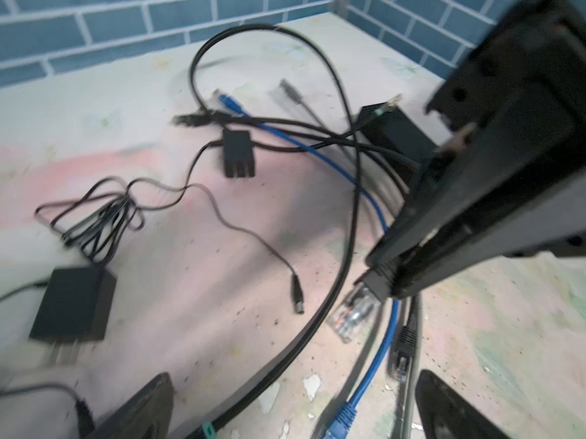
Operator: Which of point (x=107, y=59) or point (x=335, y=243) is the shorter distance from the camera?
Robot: point (x=335, y=243)
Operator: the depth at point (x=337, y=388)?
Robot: 0.19 m
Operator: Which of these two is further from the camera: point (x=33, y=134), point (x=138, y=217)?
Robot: point (x=33, y=134)
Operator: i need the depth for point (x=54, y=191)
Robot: 0.25 m
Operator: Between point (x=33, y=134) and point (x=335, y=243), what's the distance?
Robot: 0.36 m
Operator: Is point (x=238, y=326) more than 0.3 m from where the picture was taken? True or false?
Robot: false
